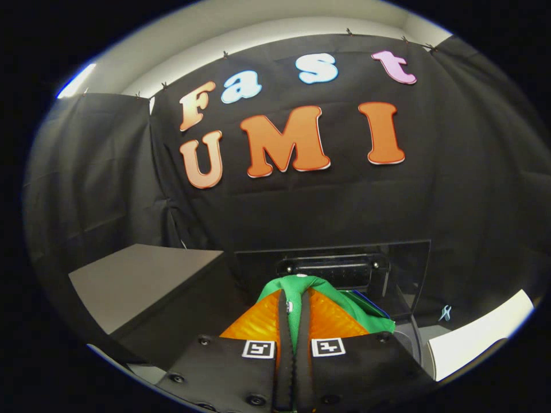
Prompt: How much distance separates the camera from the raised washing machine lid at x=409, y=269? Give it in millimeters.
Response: 283 millimeters

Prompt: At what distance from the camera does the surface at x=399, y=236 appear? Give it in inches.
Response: 28.7 inches

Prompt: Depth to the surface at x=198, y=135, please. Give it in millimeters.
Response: 962 millimeters

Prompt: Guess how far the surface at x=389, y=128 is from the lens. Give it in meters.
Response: 0.648 meters

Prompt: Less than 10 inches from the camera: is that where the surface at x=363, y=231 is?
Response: nope

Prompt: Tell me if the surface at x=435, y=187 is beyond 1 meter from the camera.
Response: nope

